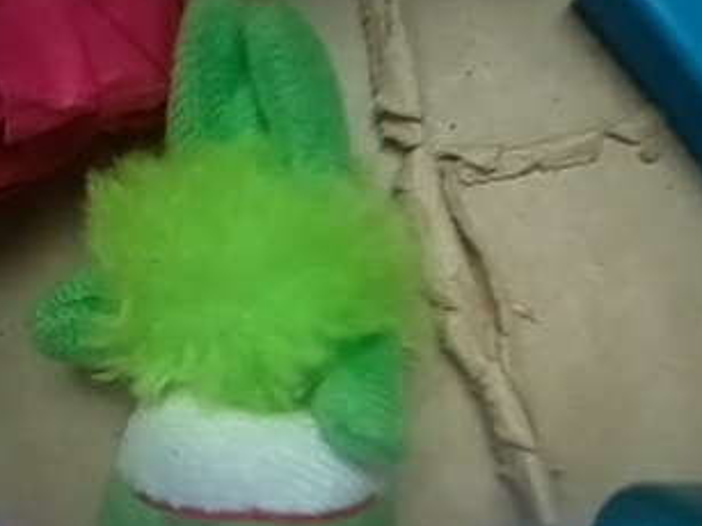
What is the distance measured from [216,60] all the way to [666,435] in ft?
0.292

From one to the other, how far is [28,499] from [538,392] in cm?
8.7

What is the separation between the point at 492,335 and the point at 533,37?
1.99 inches

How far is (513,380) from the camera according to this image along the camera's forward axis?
122mm

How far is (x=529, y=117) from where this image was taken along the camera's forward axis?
0.422 ft

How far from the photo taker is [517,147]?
128mm

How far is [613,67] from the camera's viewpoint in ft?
0.423

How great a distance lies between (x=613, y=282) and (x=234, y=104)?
0.067 m

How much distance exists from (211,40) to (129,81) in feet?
0.043

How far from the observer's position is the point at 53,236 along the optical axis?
127mm

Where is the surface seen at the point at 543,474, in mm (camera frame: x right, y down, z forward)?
(30, 33, 120)

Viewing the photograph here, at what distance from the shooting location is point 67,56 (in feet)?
0.330

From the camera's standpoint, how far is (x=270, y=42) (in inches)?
4.09

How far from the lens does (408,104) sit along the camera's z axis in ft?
0.414

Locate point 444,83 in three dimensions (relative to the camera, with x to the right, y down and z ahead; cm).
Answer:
(1.6, -3.0, 13.0)

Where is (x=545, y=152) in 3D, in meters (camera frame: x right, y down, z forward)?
(0.032, -0.018, 0.127)

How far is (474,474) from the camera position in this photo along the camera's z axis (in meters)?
0.120
